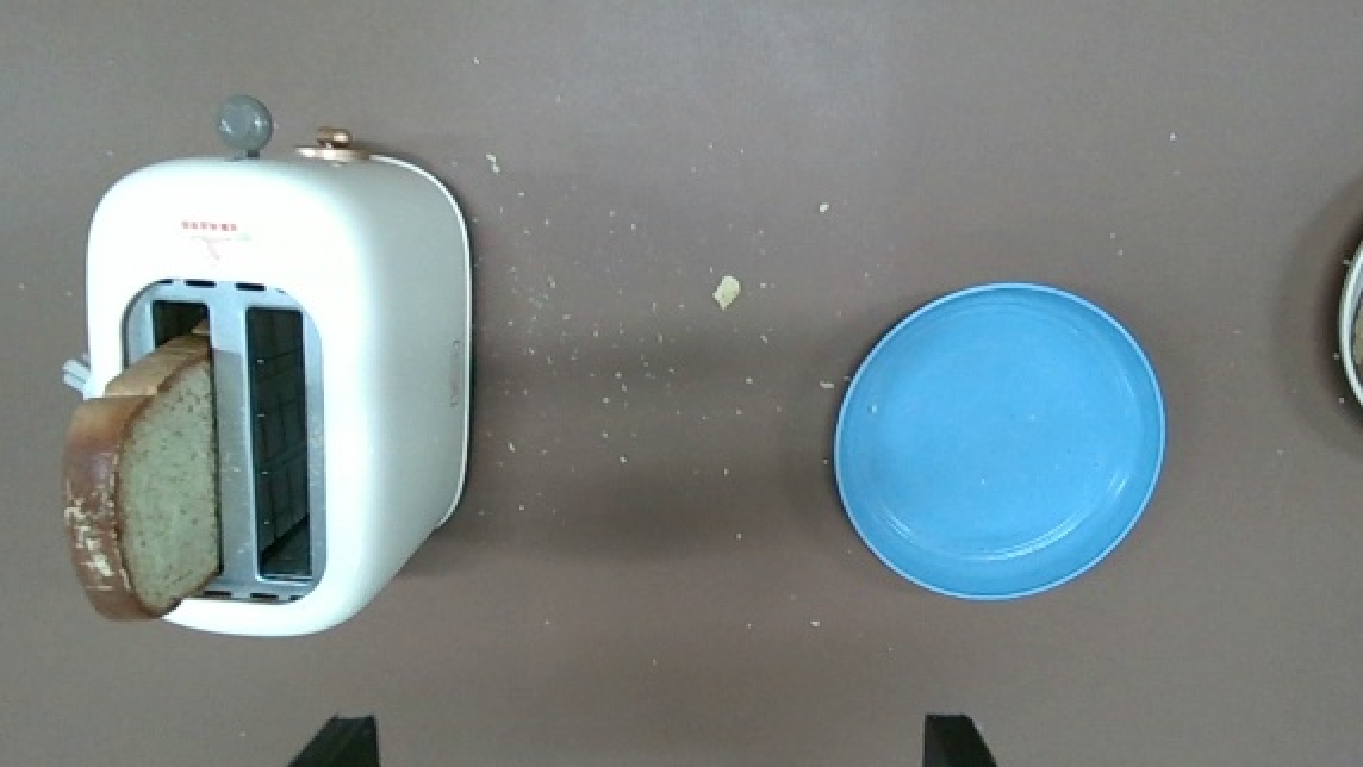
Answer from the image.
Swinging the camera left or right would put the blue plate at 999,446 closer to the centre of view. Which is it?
right
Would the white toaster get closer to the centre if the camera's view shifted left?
yes
